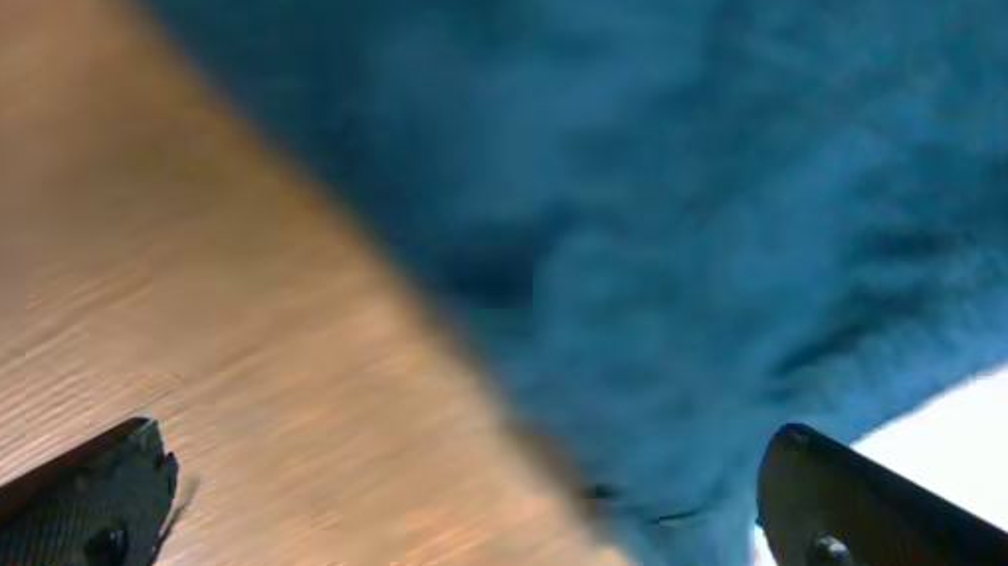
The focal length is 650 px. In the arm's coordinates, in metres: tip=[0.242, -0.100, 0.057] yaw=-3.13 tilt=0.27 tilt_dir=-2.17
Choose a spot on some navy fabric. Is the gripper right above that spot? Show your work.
Navy fabric: at (630, 123)
Spot straight below the gripper: (421, 298)
Offset right in the image ≈ 0.054 m
Offset up in the image ≈ 0.044 m
Image right, in the arm's axes = (cos(yaw), sin(yaw)) = (cos(-3.13), sin(-3.13)) = (-1.000, -0.012)
Image up, in the arm's axes = (-sin(yaw), cos(yaw)) = (0.012, -1.000)
Move = offset right * image right + offset up * image up = 0.054 * (-1.000, -0.012) + 0.044 * (0.012, -1.000) = (-0.053, -0.045) m
Target = tip + move = (0.242, -0.100) + (-0.053, -0.045) = (0.189, -0.145) m
Length of the move = sqrt((-0.053)^2 + (-0.045)^2) = 0.070 m
Lined up (within 0.02 m)? 0.070 >= 0.02, so no
